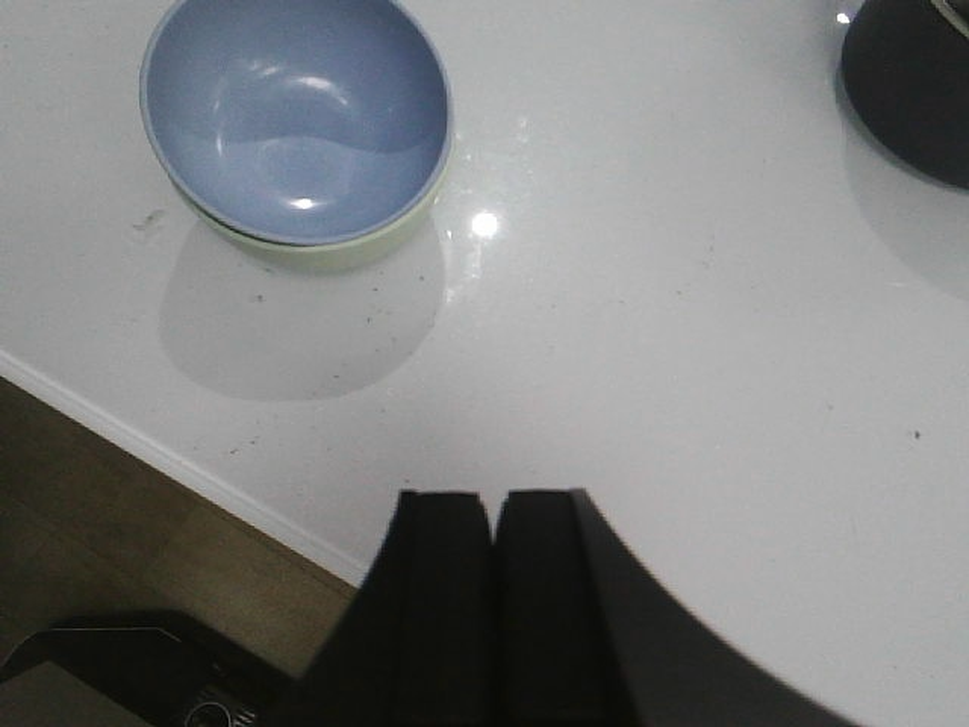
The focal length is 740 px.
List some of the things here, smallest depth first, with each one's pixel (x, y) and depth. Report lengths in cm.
light green bowl: [371, 247], 34.4 cm
blue bowl: [299, 123], 38.7 cm
black pot: [906, 62], 39.6 cm

